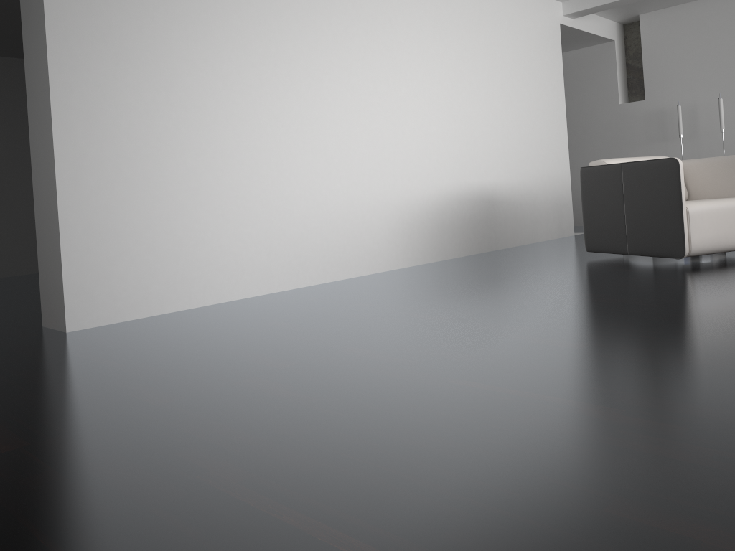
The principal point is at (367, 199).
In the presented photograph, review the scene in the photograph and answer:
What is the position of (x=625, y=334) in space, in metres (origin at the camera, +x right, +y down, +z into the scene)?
(0.90, 0.47, 2.21)

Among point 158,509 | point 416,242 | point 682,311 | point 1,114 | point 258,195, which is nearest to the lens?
point 158,509

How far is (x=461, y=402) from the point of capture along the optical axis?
1.62 metres

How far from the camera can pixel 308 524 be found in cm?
105

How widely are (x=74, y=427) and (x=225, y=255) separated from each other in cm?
205

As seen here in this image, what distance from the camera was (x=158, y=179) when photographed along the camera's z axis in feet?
11.1

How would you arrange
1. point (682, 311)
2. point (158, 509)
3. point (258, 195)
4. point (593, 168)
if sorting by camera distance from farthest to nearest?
point (593, 168) > point (258, 195) > point (682, 311) > point (158, 509)

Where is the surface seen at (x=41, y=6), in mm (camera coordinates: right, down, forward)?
(-1568, -928, 3038)

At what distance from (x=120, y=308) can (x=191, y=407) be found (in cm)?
167

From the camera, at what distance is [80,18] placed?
313 cm

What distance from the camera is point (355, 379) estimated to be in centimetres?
189

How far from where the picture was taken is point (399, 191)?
4.77 meters

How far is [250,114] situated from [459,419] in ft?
8.92

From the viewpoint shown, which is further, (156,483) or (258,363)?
(258,363)

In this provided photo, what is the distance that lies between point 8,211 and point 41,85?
4.04 m

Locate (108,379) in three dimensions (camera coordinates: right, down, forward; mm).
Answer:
(-854, 595, 2085)

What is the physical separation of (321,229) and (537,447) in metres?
2.98

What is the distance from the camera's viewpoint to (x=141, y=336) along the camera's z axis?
2.80 m

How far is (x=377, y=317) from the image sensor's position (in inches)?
112

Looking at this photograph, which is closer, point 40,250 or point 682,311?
point 682,311

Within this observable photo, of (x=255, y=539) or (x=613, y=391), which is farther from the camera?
(x=613, y=391)

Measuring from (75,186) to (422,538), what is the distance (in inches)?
104

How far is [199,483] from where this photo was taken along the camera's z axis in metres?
1.24
